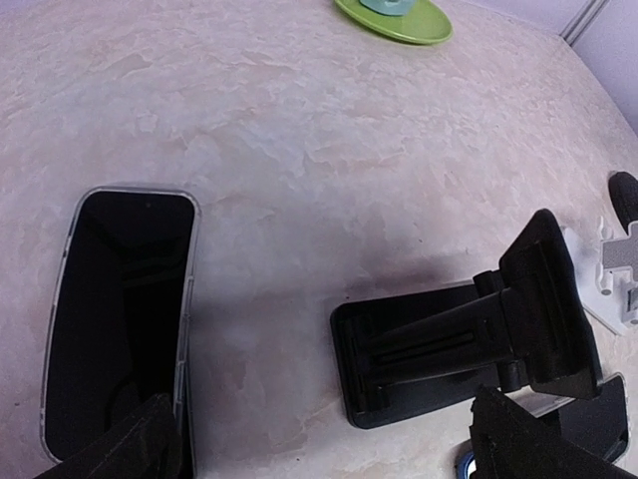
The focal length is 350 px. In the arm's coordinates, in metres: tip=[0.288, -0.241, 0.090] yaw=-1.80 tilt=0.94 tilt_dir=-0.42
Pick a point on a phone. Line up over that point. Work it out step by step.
Phone: at (118, 329)
Spot straight below the gripper: (285, 409)
Gap right in the picture ≈ -0.084 m
Gap up in the picture ≈ 0.032 m
Picture right, in the arm's axes = (cos(yaw), sin(yaw)) = (cos(-1.80), sin(-1.80)) = (-0.227, -0.974)
Picture up, in the arm's axes = (-sin(yaw), cos(yaw)) = (0.974, -0.227)
Move = gap right × picture right + gap up × picture up = -0.084 × (-0.227, -0.974) + 0.032 × (0.974, -0.227) = (0.050, 0.075) m
New position = tip + move = (0.288, -0.241) + (0.050, 0.075) = (0.338, -0.166) m
Length of the move = √(0.050² + 0.075²) = 0.090 m
Lined up before the move (within 0.02 m)? 0.090 ≥ 0.02, so no
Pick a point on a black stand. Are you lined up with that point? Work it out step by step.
Black stand: at (417, 353)
Spot straight below the gripper: (285, 409)
Gap right in the picture ≈ 0.057 m
Gap up in the picture ≈ 0.025 m
Picture right, in the arm's axes = (cos(yaw), sin(yaw)) = (cos(-1.80), sin(-1.80)) = (-0.227, -0.974)
Picture up, in the arm's axes = (-sin(yaw), cos(yaw)) = (0.974, -0.227)
Move = gap right × picture right + gap up × picture up = 0.057 × (-0.227, -0.974) + 0.025 × (0.974, -0.227) = (0.011, -0.061) m
New position = tip + move = (0.288, -0.241) + (0.011, -0.061) = (0.299, -0.302) m
Length of the move = √(0.011² + (-0.061)²) = 0.062 m
Lined up (within 0.02 m)? 0.062 ≥ 0.02, so no
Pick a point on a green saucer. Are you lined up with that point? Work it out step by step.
Green saucer: at (426, 25)
Spot straight below the gripper: (285, 409)
Gap right in the picture ≈ 0.152 m
Gap up in the picture ≈ 0.388 m
Picture right, in the arm's axes = (cos(yaw), sin(yaw)) = (cos(-1.80), sin(-1.80)) = (-0.227, -0.974)
Picture up, in the arm's axes = (-sin(yaw), cos(yaw)) = (0.974, -0.227)
Move = gap right × picture right + gap up × picture up = 0.152 × (-0.227, -0.974) + 0.388 × (0.974, -0.227) = (0.343, -0.236) m
New position = tip + move = (0.288, -0.241) + (0.343, -0.236) = (0.631, -0.477) m
Length of the move = √(0.343² + (-0.236)²) = 0.416 m
Lined up (within 0.02 m)? 0.416 ≥ 0.02, so no
